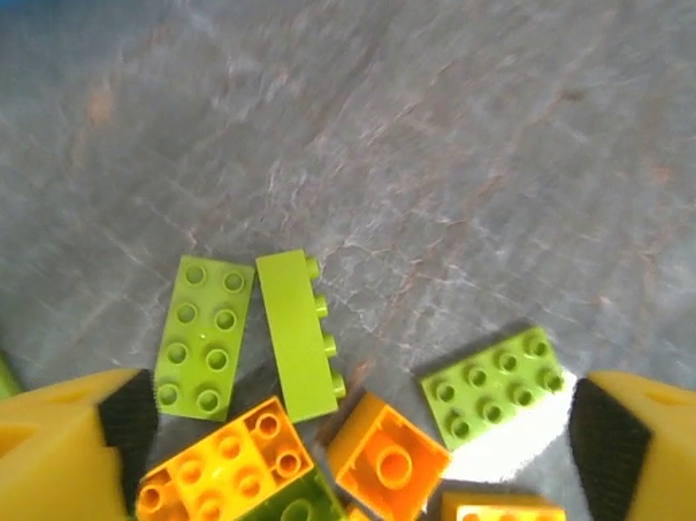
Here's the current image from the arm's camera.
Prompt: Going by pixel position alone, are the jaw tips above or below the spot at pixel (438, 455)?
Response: above

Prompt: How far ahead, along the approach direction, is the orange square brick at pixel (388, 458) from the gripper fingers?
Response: 6.6 cm

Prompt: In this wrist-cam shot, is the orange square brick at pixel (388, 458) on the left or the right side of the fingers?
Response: right

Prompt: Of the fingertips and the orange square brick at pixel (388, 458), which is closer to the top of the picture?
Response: the fingertips

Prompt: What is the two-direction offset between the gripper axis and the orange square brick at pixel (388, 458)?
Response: right: 1.0 cm, down: 10.1 cm

